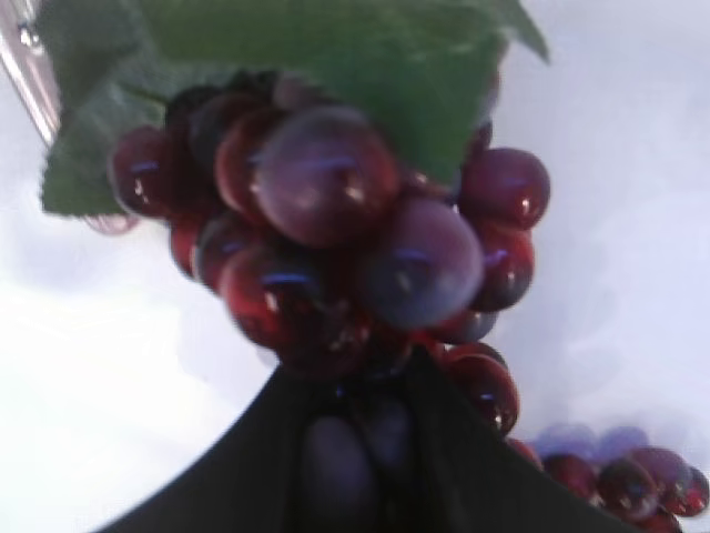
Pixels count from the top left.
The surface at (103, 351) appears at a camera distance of 16.3cm.
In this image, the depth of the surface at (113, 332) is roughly 16.0cm.
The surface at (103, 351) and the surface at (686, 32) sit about 18.2cm from each other.
